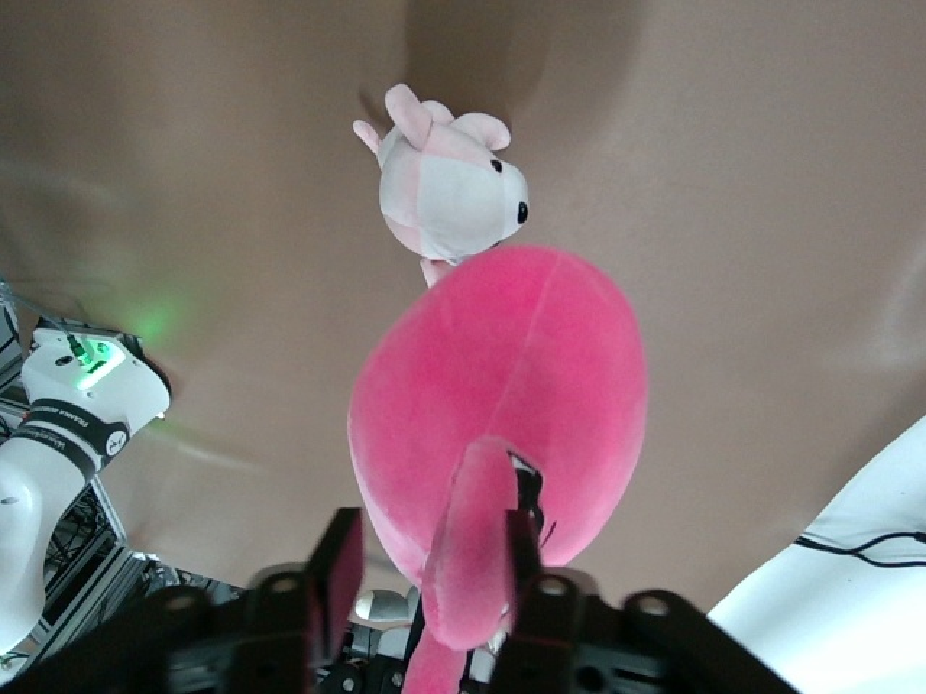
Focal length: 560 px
Is the pale pink-and-white puppy plush at (452, 201) positioned less than 0.5 m from the arm's fingertips?
=> yes
